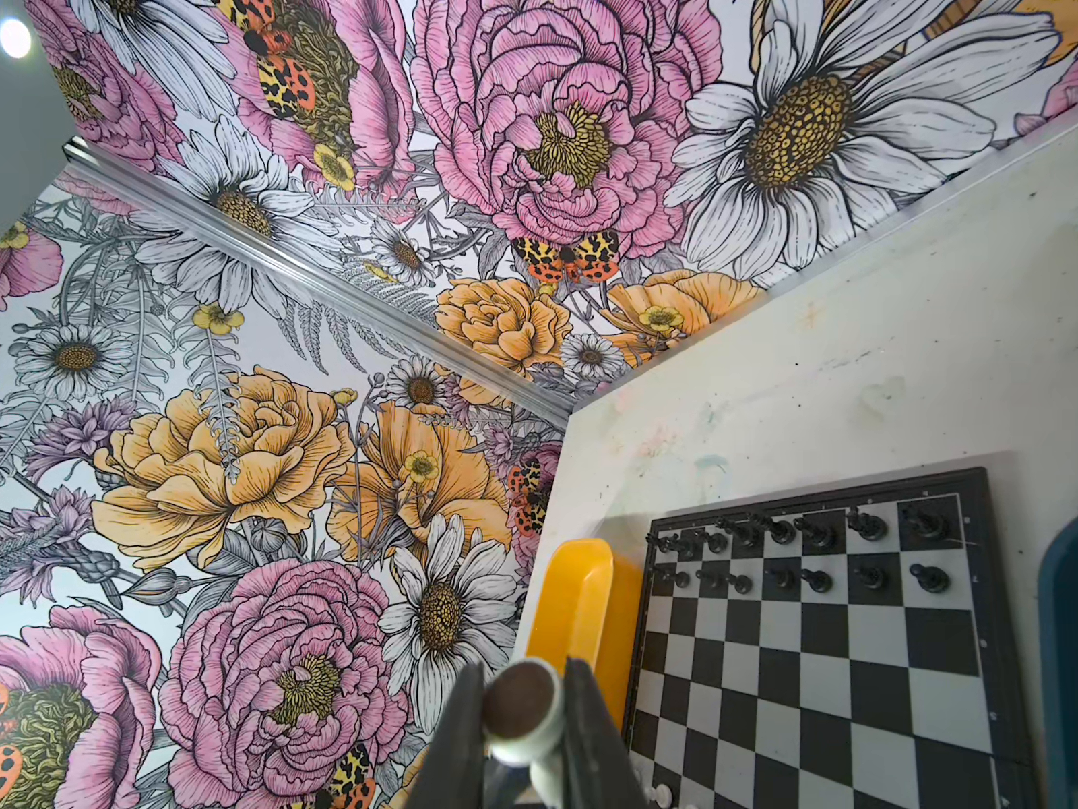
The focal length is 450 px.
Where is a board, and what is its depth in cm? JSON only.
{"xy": [803, 698], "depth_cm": 33.8}
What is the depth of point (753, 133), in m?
0.450
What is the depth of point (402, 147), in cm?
58.0
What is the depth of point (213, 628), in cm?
67.6
